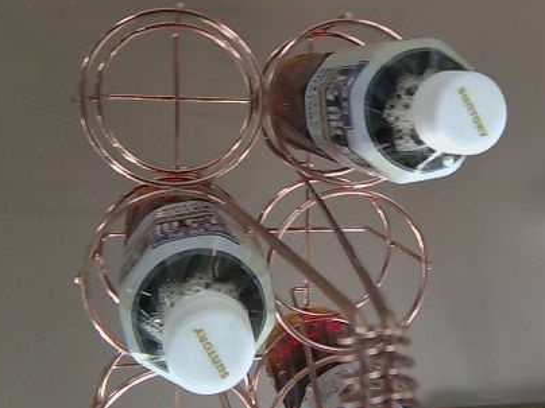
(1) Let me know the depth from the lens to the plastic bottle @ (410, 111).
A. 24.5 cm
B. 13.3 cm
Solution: A
